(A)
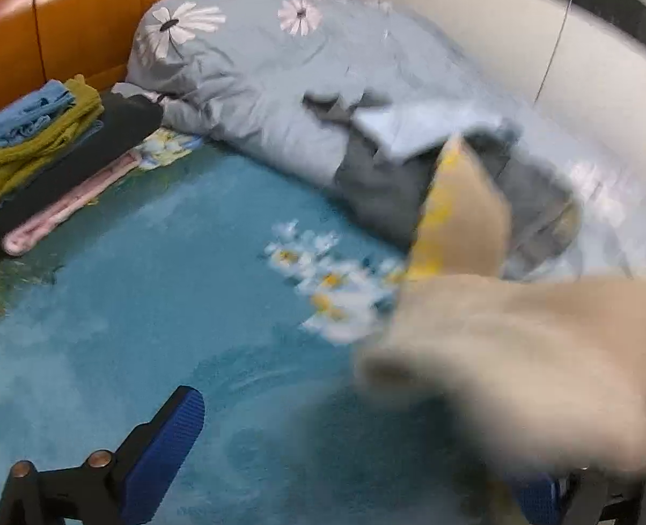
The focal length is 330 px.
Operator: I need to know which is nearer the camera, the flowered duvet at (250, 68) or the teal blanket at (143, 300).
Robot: teal blanket
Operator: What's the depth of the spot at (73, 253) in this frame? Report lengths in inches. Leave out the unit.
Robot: 14.8
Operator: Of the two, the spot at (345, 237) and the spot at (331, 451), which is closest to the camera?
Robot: spot at (331, 451)
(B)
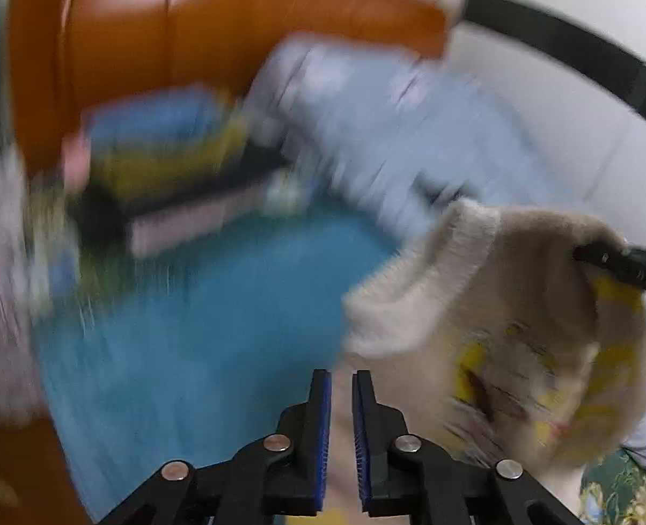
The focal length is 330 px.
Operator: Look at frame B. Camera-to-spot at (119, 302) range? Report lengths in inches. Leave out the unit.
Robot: 17.3
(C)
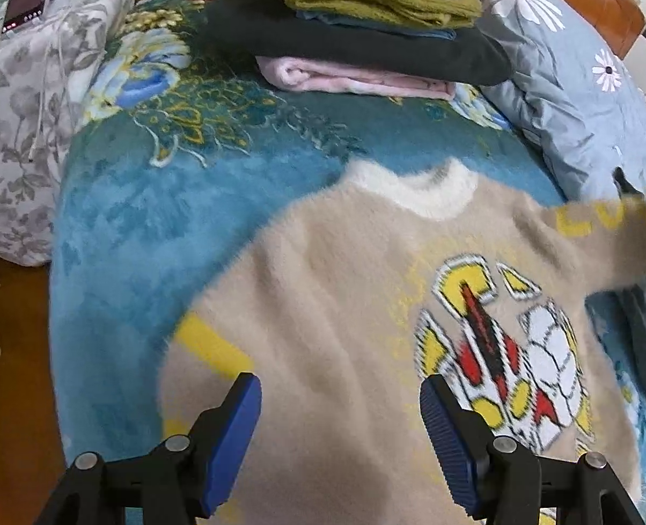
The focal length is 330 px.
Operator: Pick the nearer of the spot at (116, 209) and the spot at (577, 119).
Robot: spot at (116, 209)
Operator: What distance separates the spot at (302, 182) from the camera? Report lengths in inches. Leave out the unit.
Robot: 11.4
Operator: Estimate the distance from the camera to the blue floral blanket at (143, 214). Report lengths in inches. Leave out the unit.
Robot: 9.2
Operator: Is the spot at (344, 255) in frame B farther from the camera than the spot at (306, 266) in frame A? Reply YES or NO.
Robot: YES
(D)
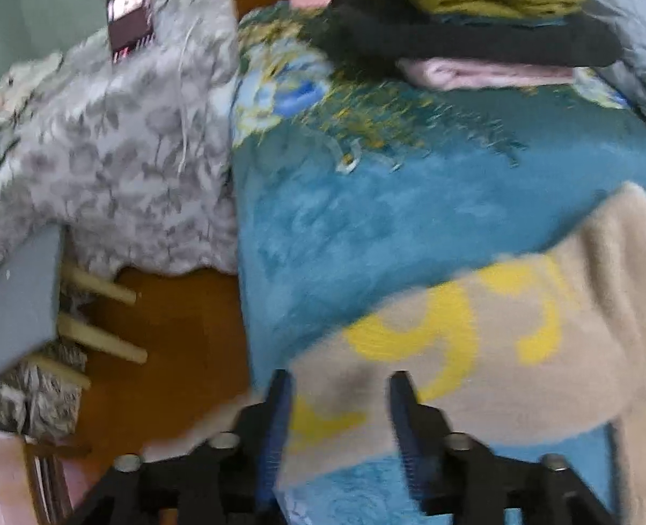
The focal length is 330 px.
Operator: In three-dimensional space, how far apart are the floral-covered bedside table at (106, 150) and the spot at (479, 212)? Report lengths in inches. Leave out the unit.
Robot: 20.2
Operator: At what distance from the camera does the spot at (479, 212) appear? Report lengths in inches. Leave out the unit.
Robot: 10.7
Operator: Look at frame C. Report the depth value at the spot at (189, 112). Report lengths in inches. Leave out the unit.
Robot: 11.7
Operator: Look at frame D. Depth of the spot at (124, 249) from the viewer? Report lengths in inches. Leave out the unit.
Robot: 25.0
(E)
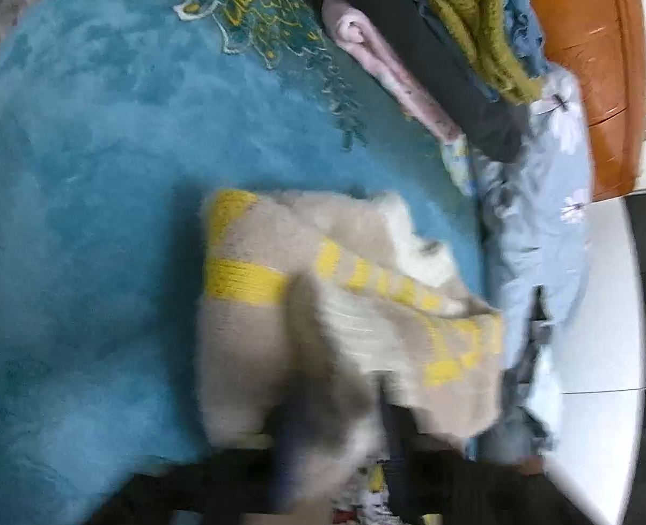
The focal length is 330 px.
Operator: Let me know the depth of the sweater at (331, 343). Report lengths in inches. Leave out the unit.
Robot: 4.7
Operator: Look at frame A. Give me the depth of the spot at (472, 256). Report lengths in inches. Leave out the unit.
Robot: 14.4
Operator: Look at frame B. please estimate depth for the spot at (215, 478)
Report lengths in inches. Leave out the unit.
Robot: 2.5
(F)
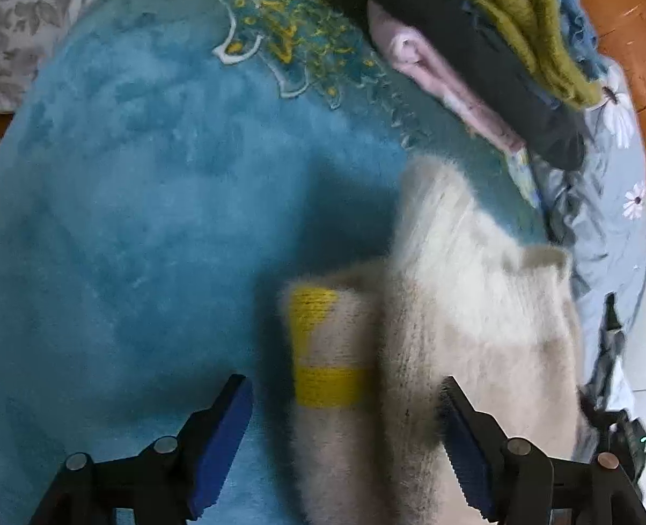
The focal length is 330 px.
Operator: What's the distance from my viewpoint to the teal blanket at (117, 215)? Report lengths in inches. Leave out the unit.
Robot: 4.3
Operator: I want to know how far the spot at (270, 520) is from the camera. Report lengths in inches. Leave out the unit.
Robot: 4.5
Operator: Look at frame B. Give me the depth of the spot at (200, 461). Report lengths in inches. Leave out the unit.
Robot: 11.9
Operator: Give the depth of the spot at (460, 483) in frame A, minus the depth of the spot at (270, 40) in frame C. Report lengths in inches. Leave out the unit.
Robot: -2.6
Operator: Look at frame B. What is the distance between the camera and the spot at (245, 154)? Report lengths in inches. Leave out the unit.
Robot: 24.1
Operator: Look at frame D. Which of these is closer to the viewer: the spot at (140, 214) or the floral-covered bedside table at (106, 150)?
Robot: floral-covered bedside table at (106, 150)
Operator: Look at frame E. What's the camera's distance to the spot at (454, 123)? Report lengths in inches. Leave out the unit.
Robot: 14.4
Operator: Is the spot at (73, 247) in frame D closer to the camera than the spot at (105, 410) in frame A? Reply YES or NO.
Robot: NO
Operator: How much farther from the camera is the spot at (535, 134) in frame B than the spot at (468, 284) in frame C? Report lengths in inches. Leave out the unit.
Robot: 45.0
